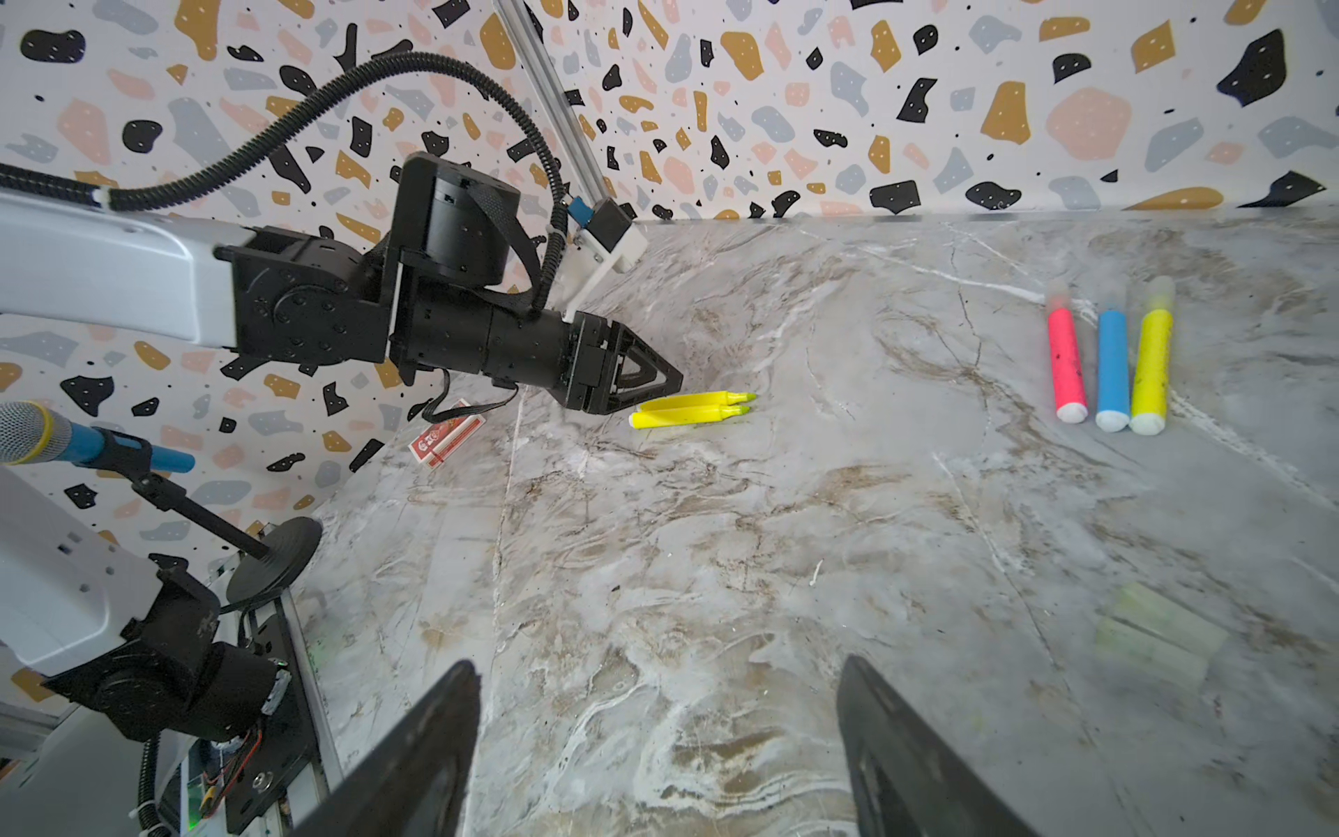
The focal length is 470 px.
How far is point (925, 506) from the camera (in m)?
0.311
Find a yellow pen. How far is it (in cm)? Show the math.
Position in the image: (708, 413)
Edges: (629, 421), (750, 409)
Size in pixels = √((750 - 629)² + (421 - 409)²) = 122 px
Real size ≈ 12.0 cm
Depth = focal length × real size / size in pixels = 470 × 12.0 / 122 = 46.2 cm
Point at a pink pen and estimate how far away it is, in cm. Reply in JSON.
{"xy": [1067, 367], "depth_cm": 31.9}
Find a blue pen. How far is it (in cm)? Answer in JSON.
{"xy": [1113, 344], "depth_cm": 31.7}
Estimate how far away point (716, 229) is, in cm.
70.2
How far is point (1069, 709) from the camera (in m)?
0.222
